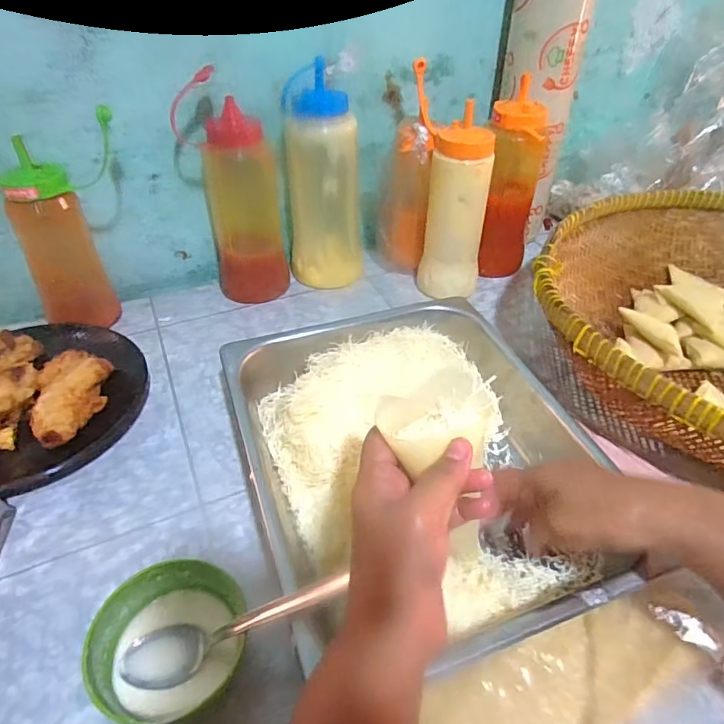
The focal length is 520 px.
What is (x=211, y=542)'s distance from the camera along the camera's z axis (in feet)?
1.365

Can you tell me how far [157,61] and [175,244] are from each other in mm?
198

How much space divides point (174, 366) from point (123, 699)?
1.051 feet

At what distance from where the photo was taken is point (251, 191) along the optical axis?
1.942 feet

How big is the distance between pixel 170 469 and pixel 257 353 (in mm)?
128

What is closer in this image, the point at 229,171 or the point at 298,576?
the point at 298,576

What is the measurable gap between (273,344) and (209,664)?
0.269 meters

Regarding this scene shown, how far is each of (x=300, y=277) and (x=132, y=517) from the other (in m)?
0.360

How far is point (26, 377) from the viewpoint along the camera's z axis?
1.649ft

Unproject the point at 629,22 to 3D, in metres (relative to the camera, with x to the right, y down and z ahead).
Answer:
(0.367, -0.467, 0.718)

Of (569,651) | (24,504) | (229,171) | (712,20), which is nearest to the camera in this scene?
(569,651)

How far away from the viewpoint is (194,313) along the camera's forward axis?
63.4 cm

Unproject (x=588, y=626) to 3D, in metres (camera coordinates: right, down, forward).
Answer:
(0.149, 0.174, 0.344)

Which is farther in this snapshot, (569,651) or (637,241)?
(637,241)

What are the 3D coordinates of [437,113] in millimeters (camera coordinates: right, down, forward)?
(98, -321, 673)

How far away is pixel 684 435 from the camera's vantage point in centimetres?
40.7

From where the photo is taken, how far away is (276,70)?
0.572 meters

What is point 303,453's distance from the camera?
428mm

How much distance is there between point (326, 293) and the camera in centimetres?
68.0

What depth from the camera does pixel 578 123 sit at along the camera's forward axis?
0.783 m

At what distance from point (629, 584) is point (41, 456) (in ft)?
1.532

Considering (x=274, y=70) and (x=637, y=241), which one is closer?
(x=274, y=70)

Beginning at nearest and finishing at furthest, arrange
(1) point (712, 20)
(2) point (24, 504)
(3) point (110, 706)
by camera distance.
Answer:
(3) point (110, 706) < (2) point (24, 504) < (1) point (712, 20)
